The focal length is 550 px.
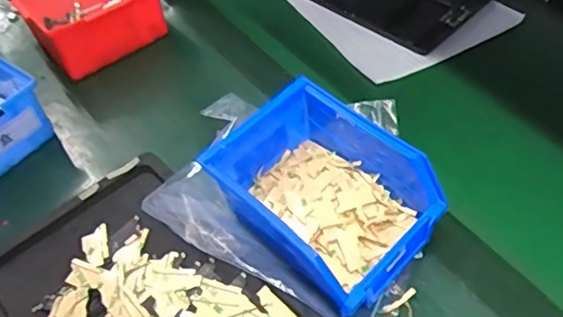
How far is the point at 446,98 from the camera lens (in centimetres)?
51.4

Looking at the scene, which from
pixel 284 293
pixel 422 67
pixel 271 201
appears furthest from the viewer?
pixel 422 67

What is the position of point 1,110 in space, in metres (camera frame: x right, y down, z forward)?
(-0.233, -0.041, 0.476)

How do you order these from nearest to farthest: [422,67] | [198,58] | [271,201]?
[271,201] < [422,67] < [198,58]

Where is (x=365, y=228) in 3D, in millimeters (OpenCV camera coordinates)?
(60, 50, 391)

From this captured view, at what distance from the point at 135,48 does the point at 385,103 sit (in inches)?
11.87

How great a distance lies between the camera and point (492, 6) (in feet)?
1.972

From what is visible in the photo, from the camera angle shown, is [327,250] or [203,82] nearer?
[327,250]

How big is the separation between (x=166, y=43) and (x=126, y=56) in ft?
0.162

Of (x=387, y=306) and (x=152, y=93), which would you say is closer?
(x=387, y=306)

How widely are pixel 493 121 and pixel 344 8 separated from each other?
23.3cm

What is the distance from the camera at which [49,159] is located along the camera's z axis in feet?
1.792

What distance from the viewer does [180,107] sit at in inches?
23.68

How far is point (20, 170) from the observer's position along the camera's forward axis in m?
0.527

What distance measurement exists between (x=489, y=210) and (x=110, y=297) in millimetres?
287

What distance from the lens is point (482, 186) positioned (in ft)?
1.450

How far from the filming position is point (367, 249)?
386 mm

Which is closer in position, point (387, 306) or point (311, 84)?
point (387, 306)

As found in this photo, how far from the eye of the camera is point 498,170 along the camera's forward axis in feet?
1.505

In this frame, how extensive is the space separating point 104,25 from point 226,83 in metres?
0.131

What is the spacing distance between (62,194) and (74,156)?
4.4cm

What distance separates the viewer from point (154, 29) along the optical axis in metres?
0.623

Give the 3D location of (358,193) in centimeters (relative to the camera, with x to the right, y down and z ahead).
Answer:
(5.7, 2.5, 40.4)
